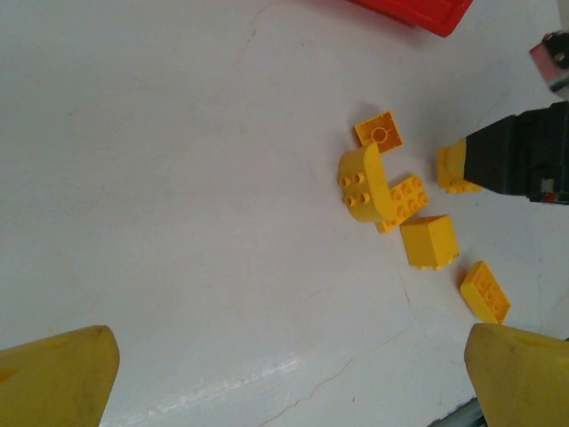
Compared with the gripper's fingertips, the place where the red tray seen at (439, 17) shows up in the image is higher.
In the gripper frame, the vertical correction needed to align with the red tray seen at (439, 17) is 97 mm up.
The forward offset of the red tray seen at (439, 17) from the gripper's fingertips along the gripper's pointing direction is 305 mm.
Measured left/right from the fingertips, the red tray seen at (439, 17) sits 142 mm right.
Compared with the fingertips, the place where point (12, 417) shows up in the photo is lower.
